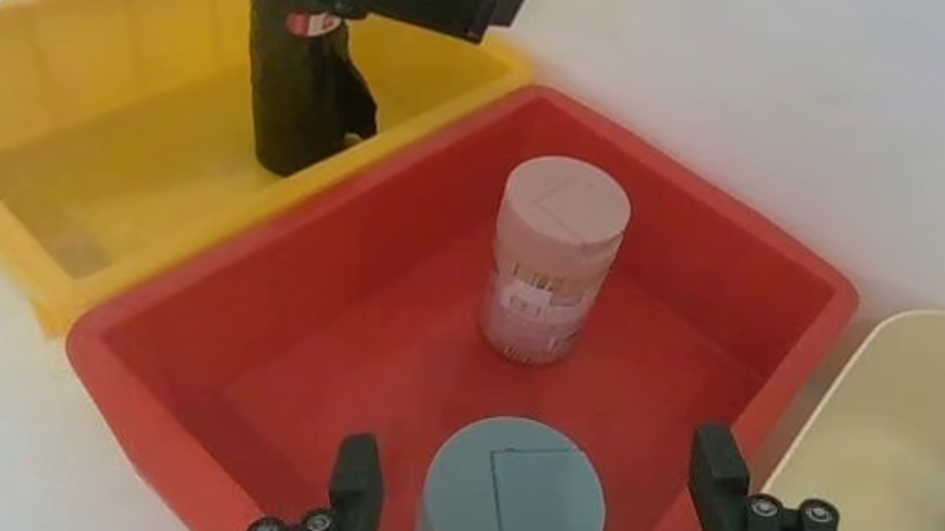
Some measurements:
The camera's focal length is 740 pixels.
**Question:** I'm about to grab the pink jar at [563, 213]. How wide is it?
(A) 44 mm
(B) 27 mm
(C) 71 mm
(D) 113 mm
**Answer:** A

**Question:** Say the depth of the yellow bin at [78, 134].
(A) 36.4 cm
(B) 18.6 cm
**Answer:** A

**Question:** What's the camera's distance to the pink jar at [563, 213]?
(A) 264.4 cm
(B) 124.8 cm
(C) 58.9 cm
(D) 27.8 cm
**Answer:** D

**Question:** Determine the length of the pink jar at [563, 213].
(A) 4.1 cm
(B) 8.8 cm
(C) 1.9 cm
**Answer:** B

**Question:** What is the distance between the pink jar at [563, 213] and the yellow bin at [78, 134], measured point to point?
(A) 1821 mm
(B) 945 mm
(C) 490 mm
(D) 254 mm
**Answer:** D

